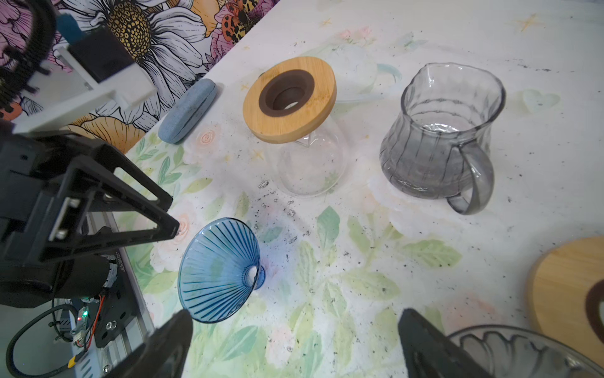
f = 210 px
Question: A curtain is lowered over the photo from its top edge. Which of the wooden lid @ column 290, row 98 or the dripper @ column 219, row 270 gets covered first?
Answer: the wooden lid

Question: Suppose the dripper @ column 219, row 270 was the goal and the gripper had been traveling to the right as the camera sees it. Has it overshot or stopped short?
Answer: overshot

